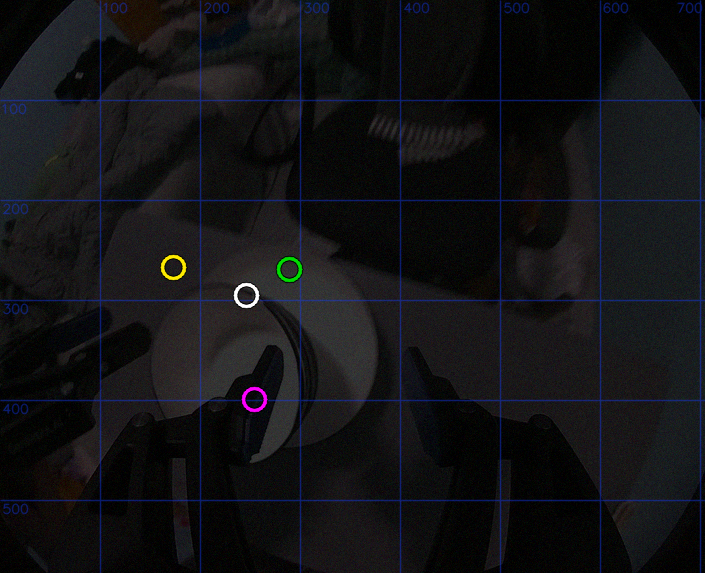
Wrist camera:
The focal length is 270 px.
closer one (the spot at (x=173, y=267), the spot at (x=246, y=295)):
the spot at (x=246, y=295)
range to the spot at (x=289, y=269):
228 millimeters
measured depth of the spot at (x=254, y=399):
83 millimeters
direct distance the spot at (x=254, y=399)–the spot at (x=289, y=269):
155 millimeters
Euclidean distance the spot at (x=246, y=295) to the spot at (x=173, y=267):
223 millimeters
